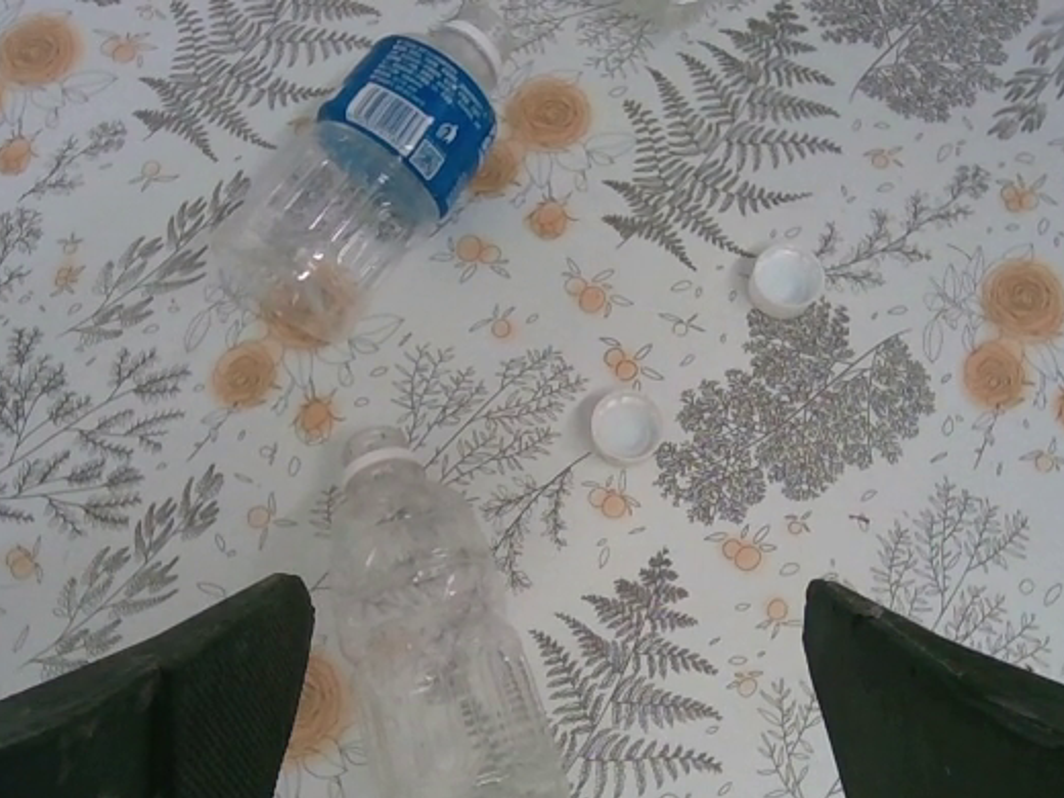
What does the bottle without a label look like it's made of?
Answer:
Clear plastic
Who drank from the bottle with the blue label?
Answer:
Can't tell from the photo
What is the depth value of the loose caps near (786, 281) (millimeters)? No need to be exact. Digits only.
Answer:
358
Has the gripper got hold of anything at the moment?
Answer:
No, its jaws are open and there is nothing held between them.
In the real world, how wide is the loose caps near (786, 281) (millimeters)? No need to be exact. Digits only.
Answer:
33
